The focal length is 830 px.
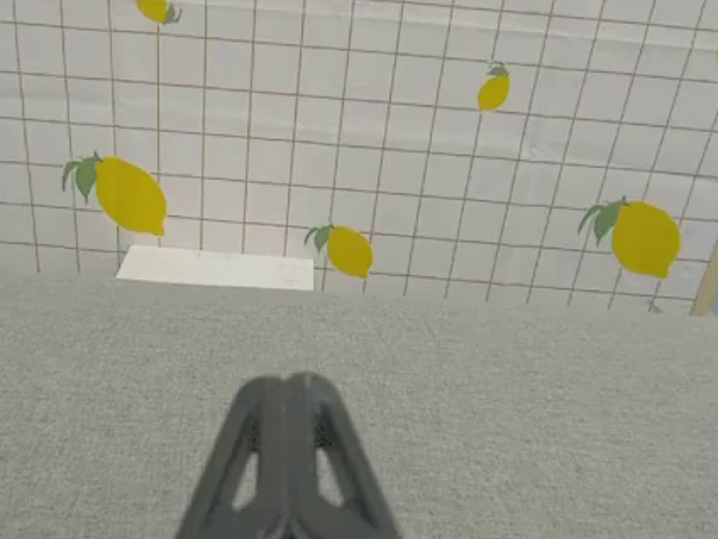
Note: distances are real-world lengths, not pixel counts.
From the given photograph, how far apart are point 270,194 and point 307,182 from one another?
0.146ft

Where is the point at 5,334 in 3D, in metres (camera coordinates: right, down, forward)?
(-0.171, 0.030, 0.385)

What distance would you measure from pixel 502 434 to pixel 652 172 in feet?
2.255

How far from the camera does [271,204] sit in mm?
956

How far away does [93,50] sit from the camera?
868 millimetres

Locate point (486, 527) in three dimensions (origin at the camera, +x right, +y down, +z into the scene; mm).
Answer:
(44, 91, 297)

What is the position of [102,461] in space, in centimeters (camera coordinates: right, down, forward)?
(-9.8, 7.2, 30.4)

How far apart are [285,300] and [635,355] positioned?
6.92 inches

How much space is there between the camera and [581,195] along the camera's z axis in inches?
38.29

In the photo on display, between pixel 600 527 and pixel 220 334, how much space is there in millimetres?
192

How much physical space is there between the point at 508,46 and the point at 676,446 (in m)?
0.618

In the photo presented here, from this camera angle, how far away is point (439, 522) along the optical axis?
11.69 inches

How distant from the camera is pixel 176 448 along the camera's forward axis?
0.316 meters

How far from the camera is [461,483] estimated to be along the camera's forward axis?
1.042 ft

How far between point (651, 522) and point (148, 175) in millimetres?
738

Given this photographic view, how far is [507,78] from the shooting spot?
2.989 feet

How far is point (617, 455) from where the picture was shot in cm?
34.7

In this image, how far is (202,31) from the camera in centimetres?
86.9
